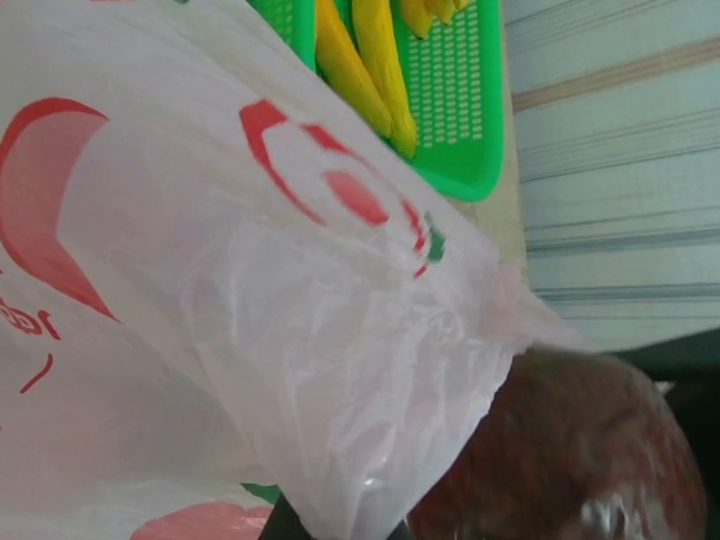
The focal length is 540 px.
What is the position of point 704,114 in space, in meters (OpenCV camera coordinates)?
(0.429, -0.194, 0.698)

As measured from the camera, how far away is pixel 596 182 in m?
0.781

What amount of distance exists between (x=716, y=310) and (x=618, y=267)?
12.6 cm

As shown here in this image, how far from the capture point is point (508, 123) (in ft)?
2.489

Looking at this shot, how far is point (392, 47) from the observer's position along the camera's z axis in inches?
19.04

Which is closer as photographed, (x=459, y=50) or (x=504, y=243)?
(x=459, y=50)

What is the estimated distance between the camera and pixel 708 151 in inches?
27.52

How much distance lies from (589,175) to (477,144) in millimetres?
350

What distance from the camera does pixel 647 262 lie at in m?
0.752

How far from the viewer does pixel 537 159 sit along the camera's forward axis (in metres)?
0.827

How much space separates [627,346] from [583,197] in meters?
0.219

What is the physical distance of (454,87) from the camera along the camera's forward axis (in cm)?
52.5

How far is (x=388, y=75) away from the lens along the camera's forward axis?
48.3cm

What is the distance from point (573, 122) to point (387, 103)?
1.368 ft

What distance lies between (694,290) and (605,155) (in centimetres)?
21.2

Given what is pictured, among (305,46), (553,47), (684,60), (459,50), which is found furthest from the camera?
(553,47)

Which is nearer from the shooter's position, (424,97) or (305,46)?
(305,46)

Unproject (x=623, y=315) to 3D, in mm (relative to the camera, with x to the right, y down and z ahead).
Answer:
(368, 63, 776)

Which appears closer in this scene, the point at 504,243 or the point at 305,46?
the point at 305,46

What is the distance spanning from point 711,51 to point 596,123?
0.147 m

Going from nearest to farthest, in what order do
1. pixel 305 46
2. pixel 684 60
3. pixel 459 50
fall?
pixel 305 46 < pixel 459 50 < pixel 684 60

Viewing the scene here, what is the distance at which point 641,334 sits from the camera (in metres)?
0.765

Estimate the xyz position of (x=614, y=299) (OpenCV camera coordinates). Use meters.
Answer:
(0.357, 0.042, 0.782)
